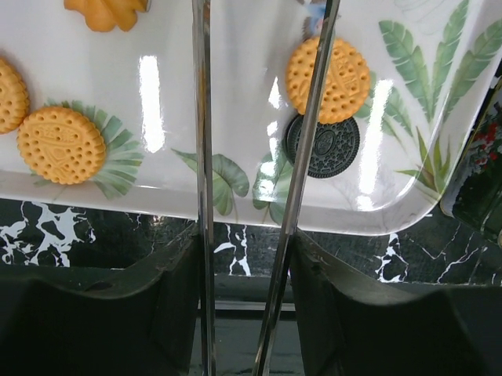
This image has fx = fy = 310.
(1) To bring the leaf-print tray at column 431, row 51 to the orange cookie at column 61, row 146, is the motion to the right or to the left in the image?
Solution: left
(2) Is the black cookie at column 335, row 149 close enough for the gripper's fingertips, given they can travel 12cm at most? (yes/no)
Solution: yes
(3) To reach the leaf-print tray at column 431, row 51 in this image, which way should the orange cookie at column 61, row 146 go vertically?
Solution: up
